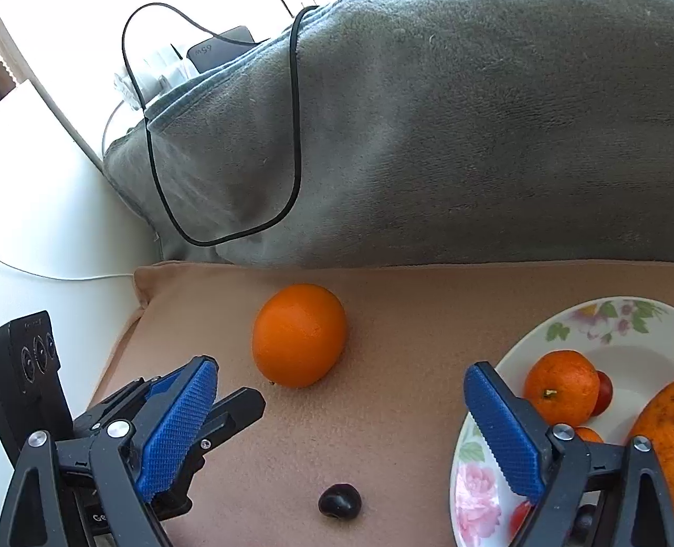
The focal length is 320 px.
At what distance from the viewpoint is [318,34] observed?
13.2 centimetres

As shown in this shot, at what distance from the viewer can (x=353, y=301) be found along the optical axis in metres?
0.26

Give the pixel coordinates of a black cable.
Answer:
(296, 126)

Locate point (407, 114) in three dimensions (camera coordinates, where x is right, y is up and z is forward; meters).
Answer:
(0.032, 0.074, 0.134)

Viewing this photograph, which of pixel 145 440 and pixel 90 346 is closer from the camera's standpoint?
pixel 145 440

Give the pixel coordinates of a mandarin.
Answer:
(561,387)

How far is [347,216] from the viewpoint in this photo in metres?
0.20

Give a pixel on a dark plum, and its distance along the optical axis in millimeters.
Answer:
(340, 501), 150 millimeters

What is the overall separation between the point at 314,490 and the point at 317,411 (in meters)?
0.06

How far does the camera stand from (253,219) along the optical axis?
10.61 inches

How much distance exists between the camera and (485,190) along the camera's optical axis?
151 millimetres

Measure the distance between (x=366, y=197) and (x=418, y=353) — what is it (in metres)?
0.11

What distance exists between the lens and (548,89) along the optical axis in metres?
0.10

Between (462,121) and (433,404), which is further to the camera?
(433,404)

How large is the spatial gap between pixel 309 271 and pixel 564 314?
0.22 meters

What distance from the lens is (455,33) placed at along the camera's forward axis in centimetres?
9.9

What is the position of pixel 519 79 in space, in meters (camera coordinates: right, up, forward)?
(0.075, 0.080, 0.099)

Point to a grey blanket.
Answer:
(467,126)

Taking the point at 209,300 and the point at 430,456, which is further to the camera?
the point at 209,300

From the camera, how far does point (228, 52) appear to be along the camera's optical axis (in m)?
0.21

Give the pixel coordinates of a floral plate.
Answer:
(651,330)

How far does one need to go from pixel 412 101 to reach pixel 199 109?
140mm
